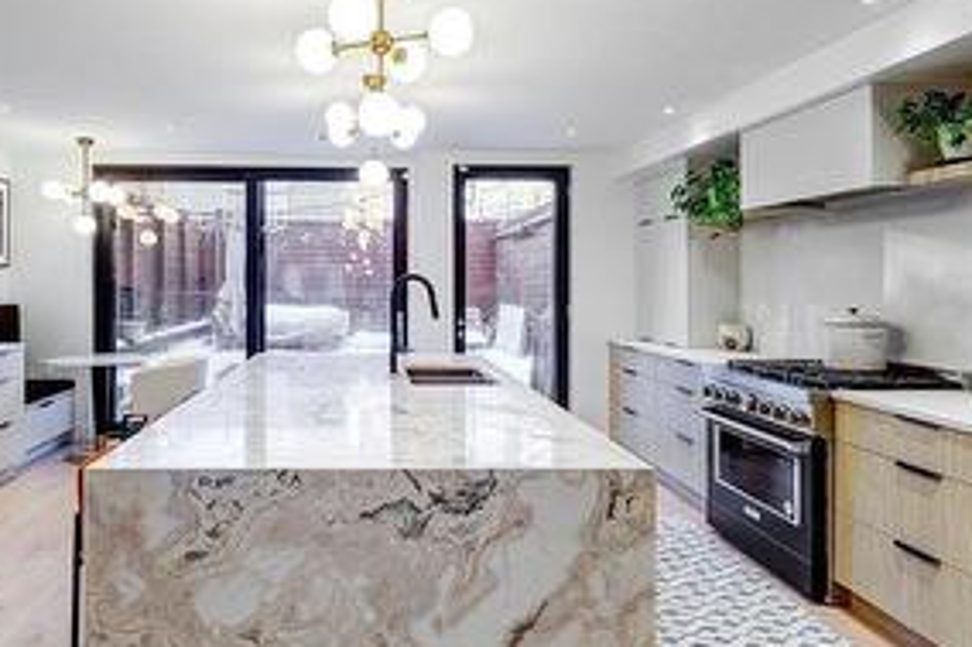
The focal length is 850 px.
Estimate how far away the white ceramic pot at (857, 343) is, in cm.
391.3
